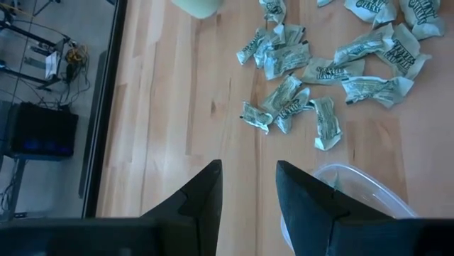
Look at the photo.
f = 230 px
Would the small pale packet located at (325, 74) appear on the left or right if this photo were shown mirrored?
Left.

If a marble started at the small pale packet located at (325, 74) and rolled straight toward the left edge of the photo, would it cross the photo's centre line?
Yes.

